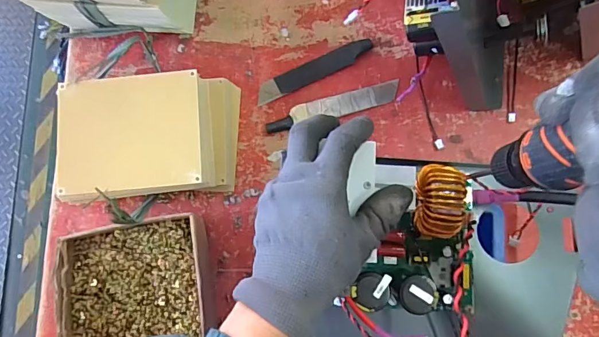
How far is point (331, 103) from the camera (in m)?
0.478
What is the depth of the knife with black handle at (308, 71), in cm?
49.7
